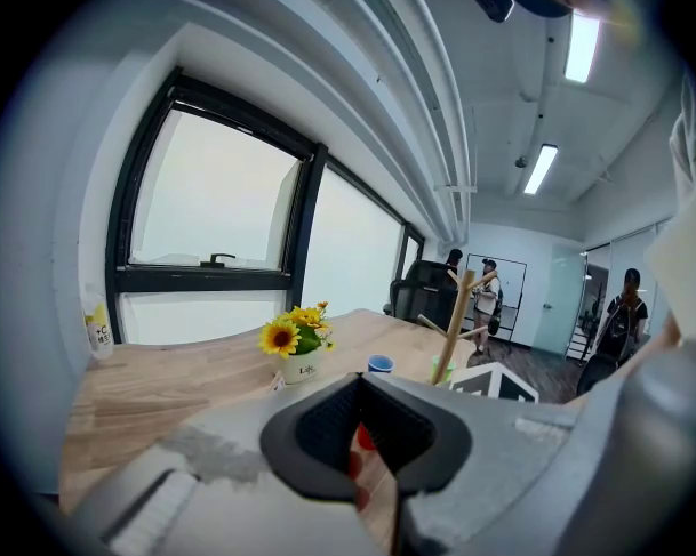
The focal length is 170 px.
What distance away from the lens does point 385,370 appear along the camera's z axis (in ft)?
1.247

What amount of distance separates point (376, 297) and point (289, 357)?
1709mm

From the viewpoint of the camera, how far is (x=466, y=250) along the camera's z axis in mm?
3158

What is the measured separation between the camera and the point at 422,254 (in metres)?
3.000

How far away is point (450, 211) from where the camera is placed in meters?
2.004

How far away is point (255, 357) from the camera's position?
445mm

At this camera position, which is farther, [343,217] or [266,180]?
[343,217]

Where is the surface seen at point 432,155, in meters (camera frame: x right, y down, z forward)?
(0.628, -0.939, 1.072)

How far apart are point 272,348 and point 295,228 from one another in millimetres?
811

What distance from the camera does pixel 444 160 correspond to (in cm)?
109.9

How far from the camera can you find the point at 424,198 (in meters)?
1.858

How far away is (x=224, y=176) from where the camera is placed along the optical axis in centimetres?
68.1

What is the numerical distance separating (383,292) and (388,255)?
0.481 m

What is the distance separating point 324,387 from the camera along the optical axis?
0.083 meters

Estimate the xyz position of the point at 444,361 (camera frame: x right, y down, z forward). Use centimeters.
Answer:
(17.3, 15.1, 26.5)

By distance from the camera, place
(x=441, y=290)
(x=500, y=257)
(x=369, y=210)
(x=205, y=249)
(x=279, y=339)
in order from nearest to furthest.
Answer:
1. (x=279, y=339)
2. (x=205, y=249)
3. (x=441, y=290)
4. (x=369, y=210)
5. (x=500, y=257)

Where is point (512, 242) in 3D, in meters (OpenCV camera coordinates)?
(3.309, -0.761, 2.618)

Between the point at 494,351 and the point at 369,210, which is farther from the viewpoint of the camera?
the point at 494,351

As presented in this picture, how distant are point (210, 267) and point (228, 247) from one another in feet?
0.446

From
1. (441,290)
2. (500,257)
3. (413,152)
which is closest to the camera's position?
(441,290)

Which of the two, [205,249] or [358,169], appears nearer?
[205,249]

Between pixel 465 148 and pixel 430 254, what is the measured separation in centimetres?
220.4

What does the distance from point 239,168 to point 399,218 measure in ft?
5.906
